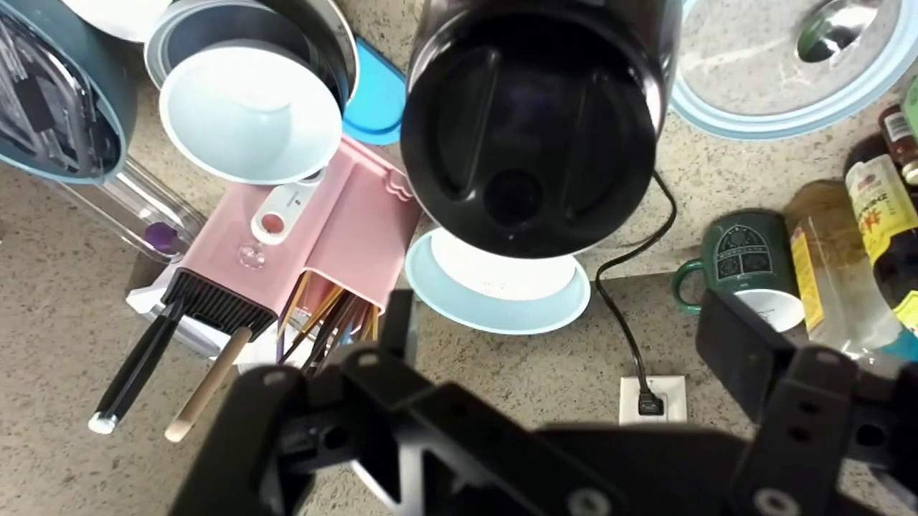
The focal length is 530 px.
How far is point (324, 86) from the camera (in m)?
0.450
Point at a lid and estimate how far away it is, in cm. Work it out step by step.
Location: (530, 144)
Edges: (403, 124), (654, 146)
Size in pixels = √((654 - 403)² + (146 - 124)²) = 252 px
Physical size ≈ 11.3 cm
Distance = focal length · physical size / size in pixels = 530 · 11.3 / 252 = 23.8 cm
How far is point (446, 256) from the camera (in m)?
0.659
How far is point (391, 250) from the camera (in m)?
0.587
